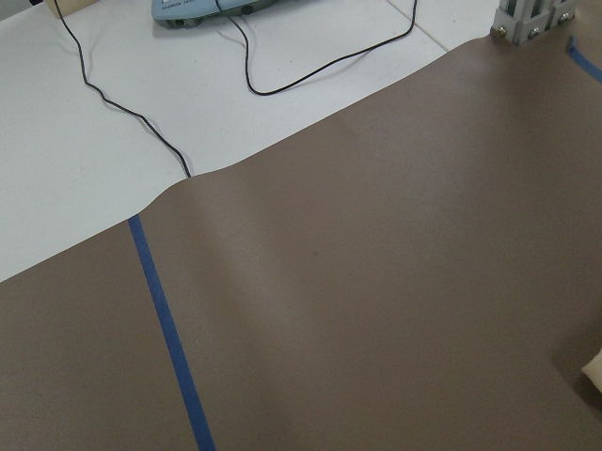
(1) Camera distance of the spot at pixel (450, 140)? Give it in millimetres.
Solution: ~355 mm
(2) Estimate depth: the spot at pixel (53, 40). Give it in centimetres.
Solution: ~74.5 cm
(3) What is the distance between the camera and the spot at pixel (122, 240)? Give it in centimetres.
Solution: ~36.7 cm
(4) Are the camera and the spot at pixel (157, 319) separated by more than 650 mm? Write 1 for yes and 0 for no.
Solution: 0
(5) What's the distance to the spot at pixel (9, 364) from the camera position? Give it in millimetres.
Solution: ~329 mm
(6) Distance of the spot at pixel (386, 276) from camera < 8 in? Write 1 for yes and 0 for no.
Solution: 0
